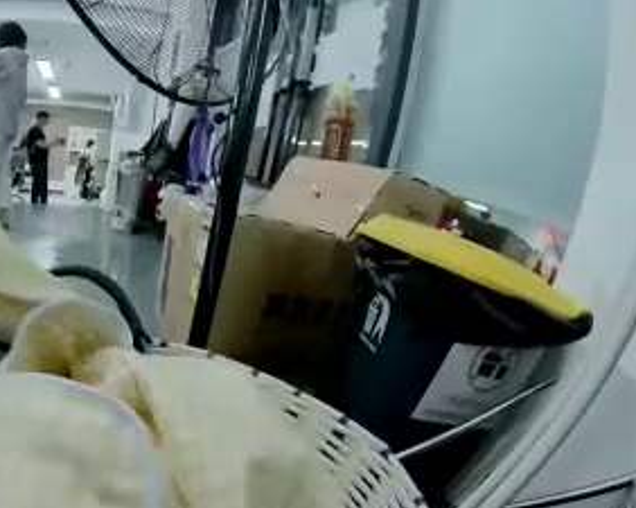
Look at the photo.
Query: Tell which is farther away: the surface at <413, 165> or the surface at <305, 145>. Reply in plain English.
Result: The surface at <305, 145> lies farther out.
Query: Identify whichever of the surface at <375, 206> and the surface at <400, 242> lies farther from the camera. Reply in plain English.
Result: It would be the surface at <375, 206>.
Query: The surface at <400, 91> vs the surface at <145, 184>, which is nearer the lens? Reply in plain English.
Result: The closer one is the surface at <400, 91>.
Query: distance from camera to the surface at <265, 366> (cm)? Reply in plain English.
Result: That's 95cm.
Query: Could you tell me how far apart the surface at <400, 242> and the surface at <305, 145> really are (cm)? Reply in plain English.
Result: Approximately 157cm.
